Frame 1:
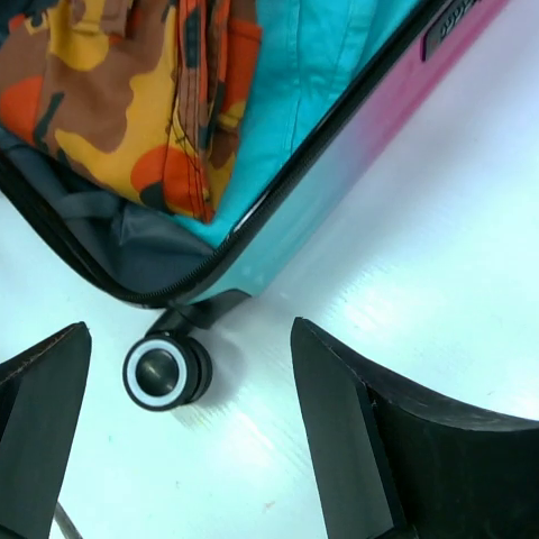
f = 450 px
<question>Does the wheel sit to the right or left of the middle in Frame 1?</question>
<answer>Left.</answer>
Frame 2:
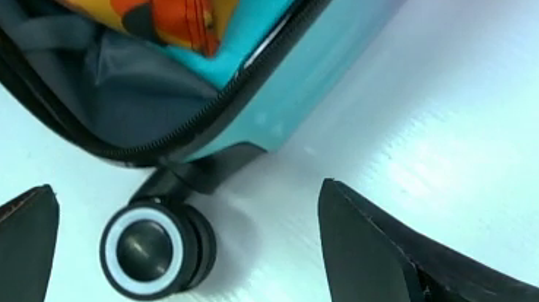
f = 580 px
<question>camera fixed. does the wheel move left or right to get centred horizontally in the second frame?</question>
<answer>Right.</answer>
